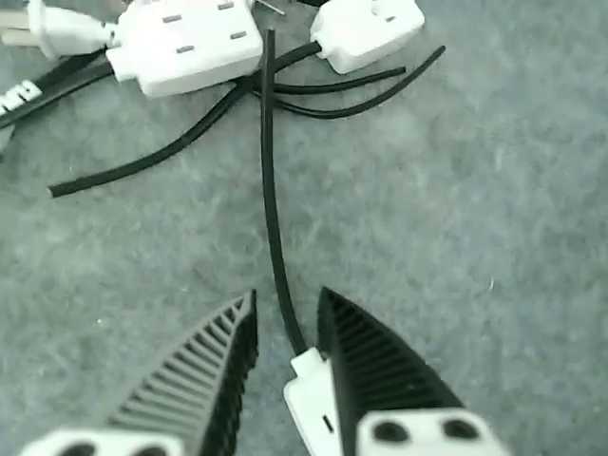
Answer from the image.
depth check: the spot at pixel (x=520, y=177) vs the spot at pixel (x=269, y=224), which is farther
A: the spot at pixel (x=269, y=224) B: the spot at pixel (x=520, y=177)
B: the spot at pixel (x=520, y=177)
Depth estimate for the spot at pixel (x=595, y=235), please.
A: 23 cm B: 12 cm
A: 23 cm
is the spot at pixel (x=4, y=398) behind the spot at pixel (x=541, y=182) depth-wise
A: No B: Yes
A: No
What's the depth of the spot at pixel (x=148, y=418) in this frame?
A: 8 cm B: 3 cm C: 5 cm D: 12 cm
A: 8 cm
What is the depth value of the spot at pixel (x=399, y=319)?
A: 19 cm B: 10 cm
A: 19 cm
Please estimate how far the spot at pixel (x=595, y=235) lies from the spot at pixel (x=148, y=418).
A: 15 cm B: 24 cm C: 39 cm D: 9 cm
B: 24 cm
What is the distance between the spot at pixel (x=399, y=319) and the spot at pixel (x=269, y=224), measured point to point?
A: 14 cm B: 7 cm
B: 7 cm
